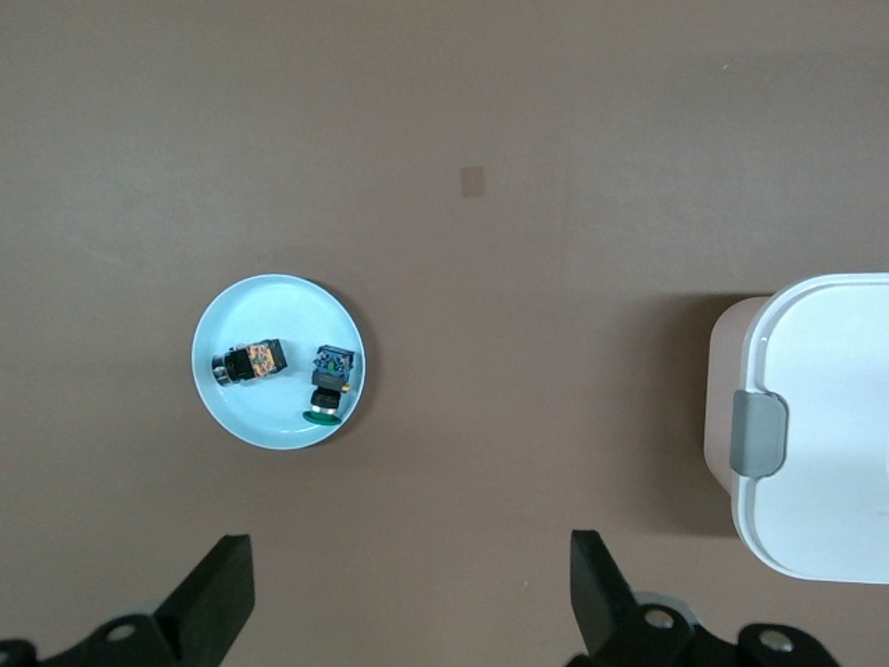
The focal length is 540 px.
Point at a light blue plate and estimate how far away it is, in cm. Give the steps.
Location: (288, 309)
Opposite edges: (278, 275), (278, 449)
Span in pixels = 449 - 275 = 174 px
True span ≈ 18.4 cm
Depth = focal length · true span / span in pixels = 540 · 18.4 / 174 = 57.1 cm
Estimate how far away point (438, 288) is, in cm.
55.7
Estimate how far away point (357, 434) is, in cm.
58.1
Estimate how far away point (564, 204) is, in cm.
53.9
